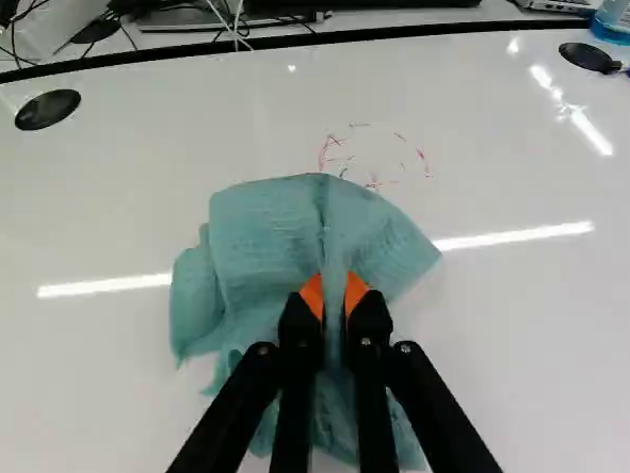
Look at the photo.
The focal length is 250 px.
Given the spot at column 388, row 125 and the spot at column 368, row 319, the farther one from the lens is the spot at column 388, row 125.
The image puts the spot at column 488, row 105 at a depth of 32.6 centimeters.
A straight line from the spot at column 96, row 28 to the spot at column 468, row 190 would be 66.4 centimeters long.
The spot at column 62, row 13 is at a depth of 42.5 centimeters.
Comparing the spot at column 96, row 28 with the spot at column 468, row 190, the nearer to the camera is the spot at column 468, row 190.
